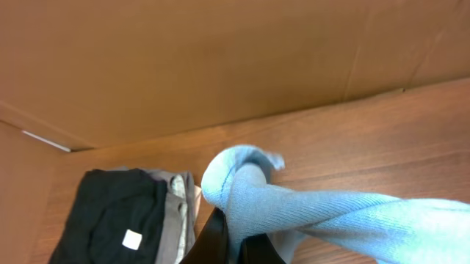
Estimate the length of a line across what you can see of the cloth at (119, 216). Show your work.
Real span ≈ 19.2 cm
Opposite edges: (68, 216), (164, 216)
Span in the image = 164 − 68 = 96 px
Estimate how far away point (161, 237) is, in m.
0.447
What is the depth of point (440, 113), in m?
0.496
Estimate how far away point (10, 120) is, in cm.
52.7
